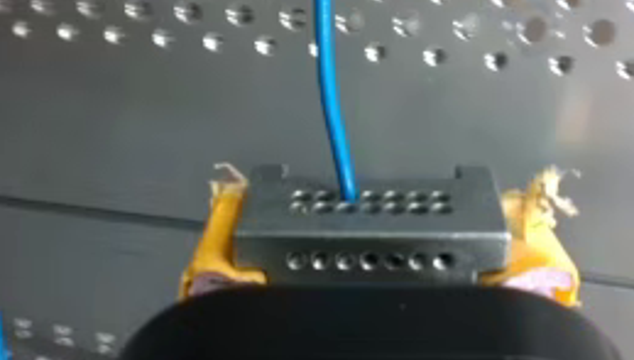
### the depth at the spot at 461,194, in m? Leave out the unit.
0.119

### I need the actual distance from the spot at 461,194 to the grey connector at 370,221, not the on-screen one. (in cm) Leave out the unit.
1.7

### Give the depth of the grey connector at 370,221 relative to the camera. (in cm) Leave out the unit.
11.3

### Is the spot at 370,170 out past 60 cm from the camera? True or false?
False

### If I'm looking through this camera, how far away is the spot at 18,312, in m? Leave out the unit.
0.322

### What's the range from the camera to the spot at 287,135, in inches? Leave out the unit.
10.3

